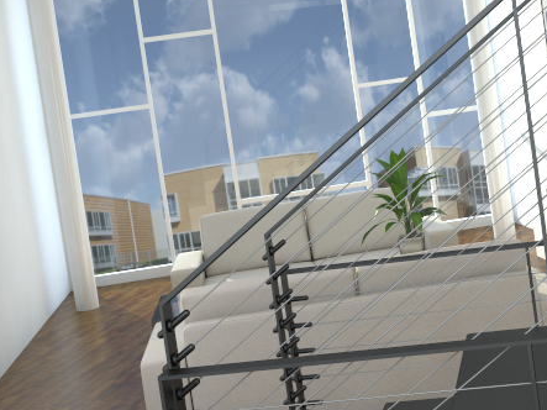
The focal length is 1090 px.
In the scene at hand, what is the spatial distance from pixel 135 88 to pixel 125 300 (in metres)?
1.70

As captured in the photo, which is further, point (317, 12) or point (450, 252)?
point (317, 12)

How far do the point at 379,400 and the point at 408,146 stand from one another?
4.66 meters

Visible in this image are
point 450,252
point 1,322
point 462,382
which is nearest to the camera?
point 462,382

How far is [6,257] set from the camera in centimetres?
620

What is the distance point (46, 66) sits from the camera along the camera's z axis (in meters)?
7.16

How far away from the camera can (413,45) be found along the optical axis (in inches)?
327

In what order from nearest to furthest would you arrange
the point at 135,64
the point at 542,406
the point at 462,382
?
1. the point at 542,406
2. the point at 462,382
3. the point at 135,64

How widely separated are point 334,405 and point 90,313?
11.7ft

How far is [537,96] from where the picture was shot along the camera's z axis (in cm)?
728

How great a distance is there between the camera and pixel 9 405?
506 centimetres

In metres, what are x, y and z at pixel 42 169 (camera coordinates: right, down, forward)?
(-1.61, -0.25, 7.79)

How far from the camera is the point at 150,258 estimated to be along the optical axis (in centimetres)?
837

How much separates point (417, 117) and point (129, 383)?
13.1ft

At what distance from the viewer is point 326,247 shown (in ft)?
21.5

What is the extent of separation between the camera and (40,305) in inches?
276

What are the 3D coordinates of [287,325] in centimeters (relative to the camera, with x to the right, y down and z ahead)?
(4, 34, 312)

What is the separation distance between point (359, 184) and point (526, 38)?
1784 mm

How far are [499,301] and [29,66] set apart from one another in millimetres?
4831

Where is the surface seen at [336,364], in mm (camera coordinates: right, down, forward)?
(226, 566, 3920)

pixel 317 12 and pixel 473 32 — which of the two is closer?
pixel 473 32

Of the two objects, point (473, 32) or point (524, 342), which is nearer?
point (524, 342)

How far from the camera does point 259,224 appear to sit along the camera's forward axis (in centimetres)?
660
